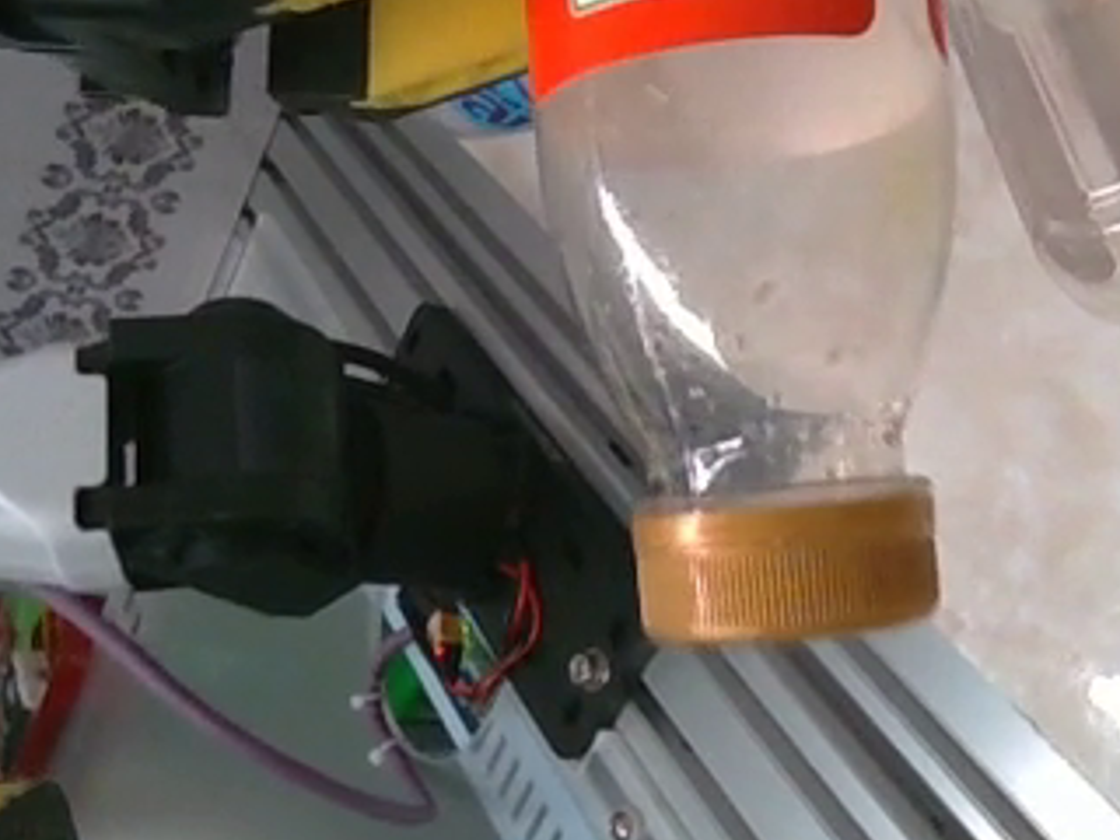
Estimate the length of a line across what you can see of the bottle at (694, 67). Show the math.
Real span ~ 5.4 cm
Edge pixels: (533, 81), (941, 46)
Span in pixels = sqrt((941 - 533)**2 + (81 - 46)**2) = 409 px
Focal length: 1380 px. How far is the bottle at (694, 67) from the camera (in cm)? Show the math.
Distance = focal length * real span / span in pixels = 1380 * 5.4 / 409 = 18.2 cm
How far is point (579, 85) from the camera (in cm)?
17.8
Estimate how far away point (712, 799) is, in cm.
40.7
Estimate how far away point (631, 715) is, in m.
0.44
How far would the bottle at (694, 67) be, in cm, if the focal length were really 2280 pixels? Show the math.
Distance = focal length * real span / span in pixels = 2280 * 5.4 / 409 = 30.1 cm
